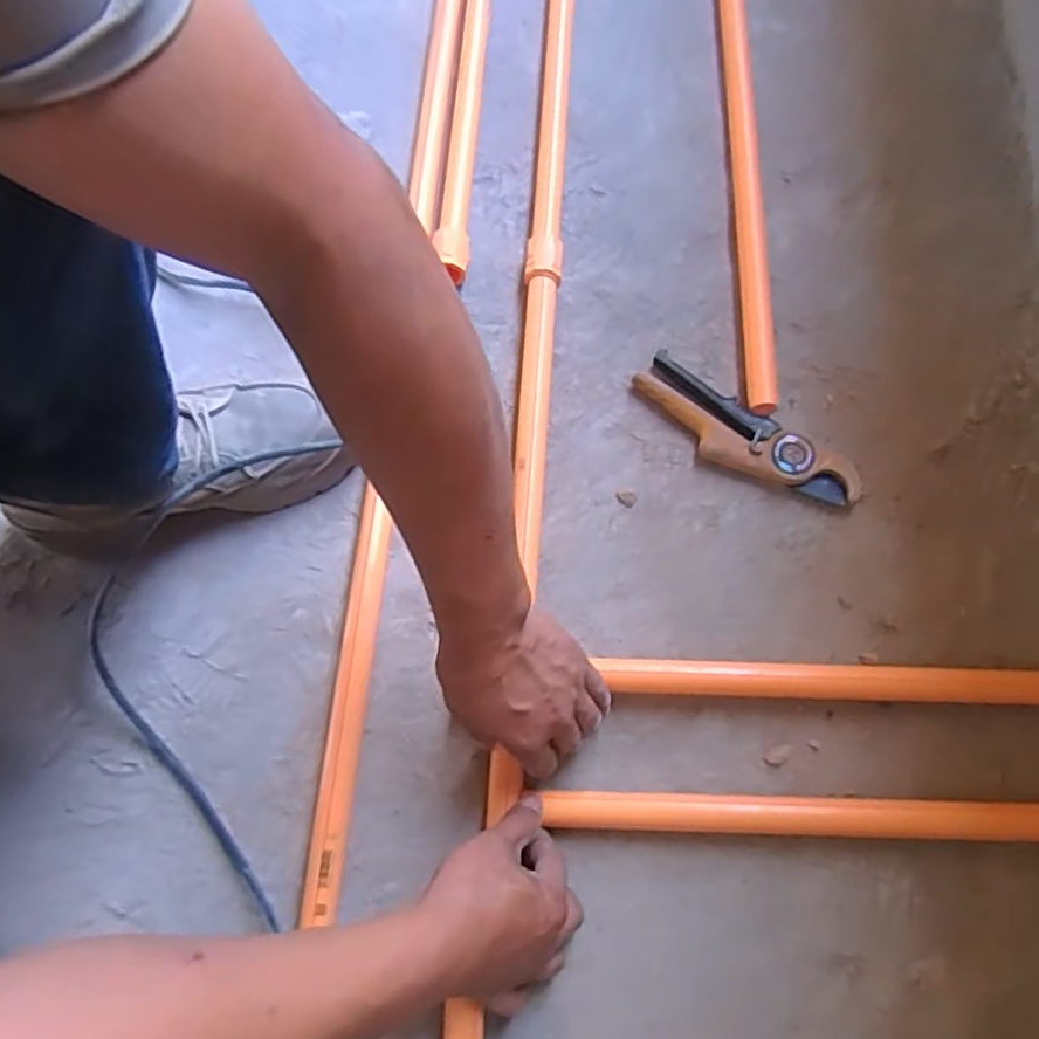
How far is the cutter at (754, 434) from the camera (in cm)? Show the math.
Edges: (633, 376), (851, 507)
True size across the view ~ 22.0 cm
Size in the image = sqrt((851 - 633)**2 + (507 - 376)**2) = 254 px
Focal length ~ 730 px
Depth = focal length * true size / size in the image = 730 * 22.0 / 254 = 63.2 cm
